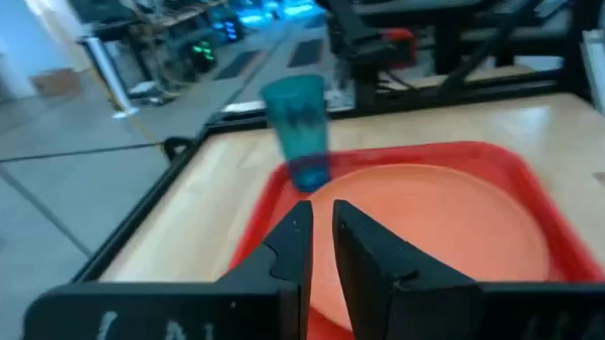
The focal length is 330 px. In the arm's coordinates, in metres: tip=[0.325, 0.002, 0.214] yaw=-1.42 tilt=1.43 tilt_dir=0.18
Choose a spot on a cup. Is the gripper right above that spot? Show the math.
Cup: pixel (293, 95)
Spot straight below the gripper: below the picture
Error right in the picture: about -0.024 m
Error up in the picture: about 0.319 m
Picture right, in the arm's axes = (cos(yaw), sin(yaw)) = (cos(-1.42), sin(-1.42)) = (0.150, -0.989)
Picture up, in the arm's axes = (-sin(yaw), cos(yaw)) = (0.989, 0.150)
Move = error right * picture right + error up * picture up = -0.024 * (0.150, -0.989) + 0.319 * (0.989, 0.150) = (0.312, 0.072) m
New position = tip + move = (0.325, 0.002) + (0.312, 0.072) = (0.637, 0.074) m
Distance to move = sqrt(0.312^2 + 0.072^2) = 0.320 m
Lined up (within 0.02 m)? 0.320 >= 0.02, so no
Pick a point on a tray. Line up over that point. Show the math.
Tray: pixel (480, 159)
Spot straight below the gripper: below the picture
Error right in the picture: about 0.218 m
Error up in the picture: about 0.324 m
Picture right, in the arm's axes = (cos(yaw), sin(yaw)) = (cos(-1.42), sin(-1.42)) = (0.150, -0.989)
Picture up, in the arm's axes = (-sin(yaw), cos(yaw)) = (0.989, 0.150)
Move = error right * picture right + error up * picture up = 0.218 * (0.150, -0.989) + 0.324 * (0.989, 0.150) = (0.353, -0.167) m
New position = tip + move = (0.325, 0.002) + (0.353, -0.167) = (0.678, -0.165) m
Distance to move = sqrt(0.353^2 + (-0.167)^2) = 0.391 m
Lined up to begin with (within 0.02 m)? 0.391 >= 0.02, so no
